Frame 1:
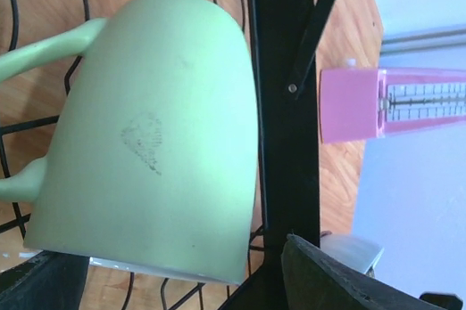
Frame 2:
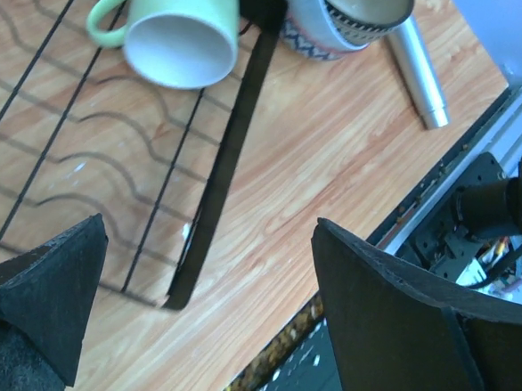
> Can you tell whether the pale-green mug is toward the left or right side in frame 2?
left
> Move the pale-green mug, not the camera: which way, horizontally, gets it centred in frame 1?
right
